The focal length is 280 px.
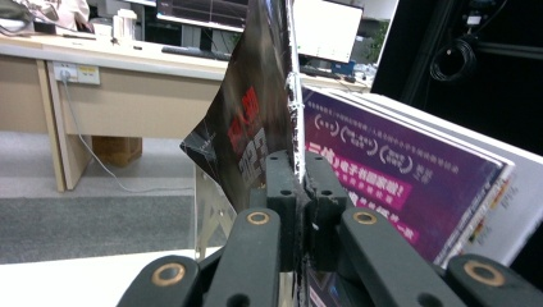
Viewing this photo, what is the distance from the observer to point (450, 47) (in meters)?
1.120

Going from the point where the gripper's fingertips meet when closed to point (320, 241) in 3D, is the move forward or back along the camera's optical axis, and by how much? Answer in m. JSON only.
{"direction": "back", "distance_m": 0.031}

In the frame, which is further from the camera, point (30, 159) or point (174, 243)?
point (30, 159)

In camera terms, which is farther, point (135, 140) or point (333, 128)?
point (135, 140)

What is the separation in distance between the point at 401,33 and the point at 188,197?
4.483ft

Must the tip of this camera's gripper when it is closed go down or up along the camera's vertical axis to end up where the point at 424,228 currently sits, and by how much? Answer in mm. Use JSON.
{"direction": "down", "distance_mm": 49}

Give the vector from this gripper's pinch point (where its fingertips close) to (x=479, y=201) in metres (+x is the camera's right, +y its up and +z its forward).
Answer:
(0.125, -0.024, 0.065)

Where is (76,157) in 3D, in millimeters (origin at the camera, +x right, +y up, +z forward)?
(-1036, -24, 1469)

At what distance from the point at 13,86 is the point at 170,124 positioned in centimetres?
64.7

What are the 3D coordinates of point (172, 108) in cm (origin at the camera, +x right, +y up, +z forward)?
(-49.7, 23.1, 140.5)

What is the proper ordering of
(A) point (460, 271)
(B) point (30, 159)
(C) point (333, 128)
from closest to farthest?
1. (A) point (460, 271)
2. (C) point (333, 128)
3. (B) point (30, 159)

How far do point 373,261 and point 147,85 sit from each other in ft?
4.730

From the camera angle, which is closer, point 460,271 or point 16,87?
point 460,271

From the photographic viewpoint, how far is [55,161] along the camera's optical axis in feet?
4.426

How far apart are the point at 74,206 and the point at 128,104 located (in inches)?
22.40

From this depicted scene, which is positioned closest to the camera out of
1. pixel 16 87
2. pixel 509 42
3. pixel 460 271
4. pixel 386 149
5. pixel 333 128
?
pixel 460 271

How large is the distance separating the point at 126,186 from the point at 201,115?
60.7 centimetres

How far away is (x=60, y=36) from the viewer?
1313 millimetres

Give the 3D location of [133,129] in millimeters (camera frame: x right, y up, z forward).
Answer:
(-693, 120, 1403)

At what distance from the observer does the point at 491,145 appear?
0.210m

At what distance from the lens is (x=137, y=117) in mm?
1378

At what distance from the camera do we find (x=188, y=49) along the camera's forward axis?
1662 millimetres

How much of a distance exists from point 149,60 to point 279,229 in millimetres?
1400

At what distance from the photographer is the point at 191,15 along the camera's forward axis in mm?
1597

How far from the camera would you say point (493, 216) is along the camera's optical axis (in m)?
0.212

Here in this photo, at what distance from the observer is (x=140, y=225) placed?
51.96 inches

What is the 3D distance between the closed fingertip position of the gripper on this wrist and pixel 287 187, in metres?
0.029
